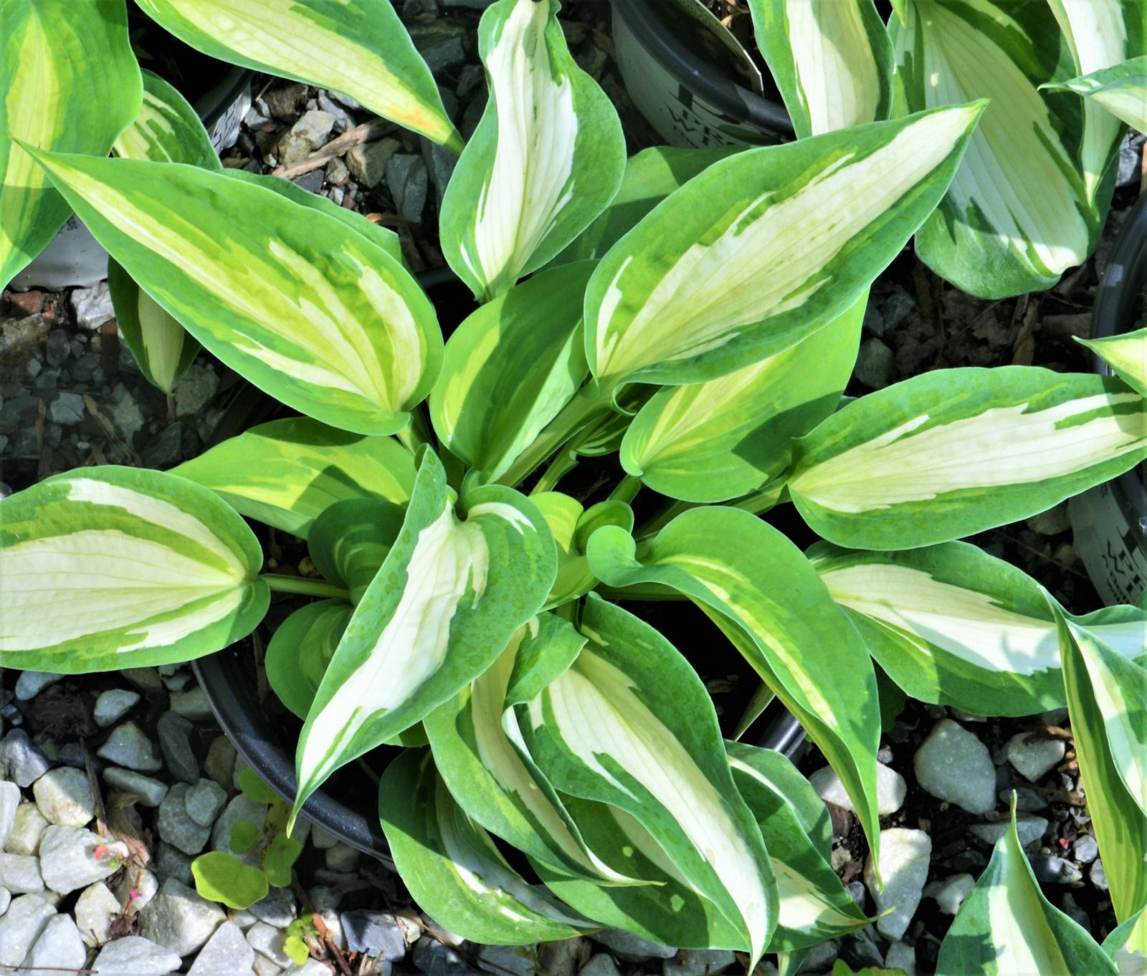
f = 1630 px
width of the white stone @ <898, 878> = 24 mm
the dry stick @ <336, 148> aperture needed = 8 mm
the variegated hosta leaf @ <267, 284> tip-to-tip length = 137 mm
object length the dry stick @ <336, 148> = 55 mm
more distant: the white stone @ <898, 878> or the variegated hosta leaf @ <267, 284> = The white stone
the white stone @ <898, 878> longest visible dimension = 43 mm
